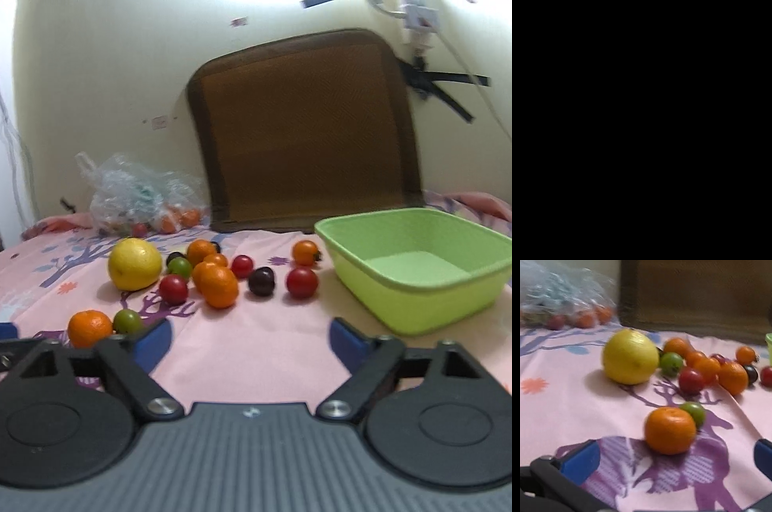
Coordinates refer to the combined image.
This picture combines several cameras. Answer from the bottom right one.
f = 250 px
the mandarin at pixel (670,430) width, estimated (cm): 4.0
